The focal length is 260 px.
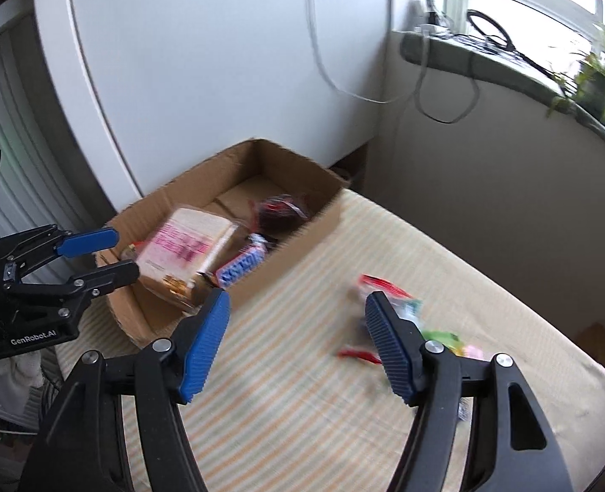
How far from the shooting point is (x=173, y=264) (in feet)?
0.763

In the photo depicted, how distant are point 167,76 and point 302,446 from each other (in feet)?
1.321

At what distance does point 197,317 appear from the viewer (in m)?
0.092

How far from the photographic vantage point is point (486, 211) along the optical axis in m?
0.547

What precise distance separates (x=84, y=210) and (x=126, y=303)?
0.260m

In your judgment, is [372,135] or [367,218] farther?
[372,135]

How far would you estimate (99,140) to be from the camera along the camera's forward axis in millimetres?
205

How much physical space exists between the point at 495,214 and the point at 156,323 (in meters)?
0.729

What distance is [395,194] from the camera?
76.0 centimetres

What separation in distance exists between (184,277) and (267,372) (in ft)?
0.377

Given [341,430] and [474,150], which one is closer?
[341,430]

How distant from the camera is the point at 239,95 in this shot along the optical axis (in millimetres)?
321

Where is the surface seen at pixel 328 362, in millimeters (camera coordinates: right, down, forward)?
(23, 104, 217)

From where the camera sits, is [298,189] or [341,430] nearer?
[341,430]

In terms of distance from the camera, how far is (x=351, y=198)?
340 mm

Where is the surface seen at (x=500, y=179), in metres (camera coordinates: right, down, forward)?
(0.472, -0.148, 0.473)

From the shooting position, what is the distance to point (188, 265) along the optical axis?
235 millimetres

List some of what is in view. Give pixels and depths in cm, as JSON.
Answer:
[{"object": "striped beige cloth", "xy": [315, 418], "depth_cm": 18.5}]
